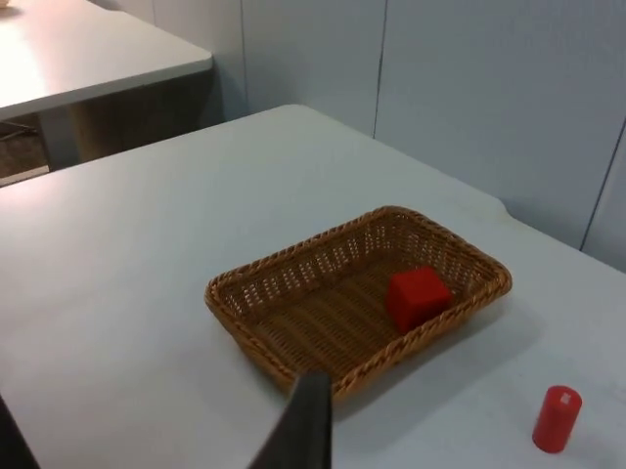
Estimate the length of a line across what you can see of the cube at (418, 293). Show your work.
Real span: about 6.9 cm
Opposite edges: (387, 311), (442, 280)
Apparent span = sqrt((442 - 387)^2 + (311 - 280)^2) = 63 px
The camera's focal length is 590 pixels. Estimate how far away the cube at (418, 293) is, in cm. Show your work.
Depth = focal length * real span / apparent span = 590 * 6.9 / 63 = 64.6 cm
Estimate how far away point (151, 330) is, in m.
0.645
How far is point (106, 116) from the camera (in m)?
1.555
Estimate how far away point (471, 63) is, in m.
0.868
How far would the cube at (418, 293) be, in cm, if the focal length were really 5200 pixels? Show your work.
Depth = focal length * real span / apparent span = 5200 * 6.9 / 63 = 569.5 cm
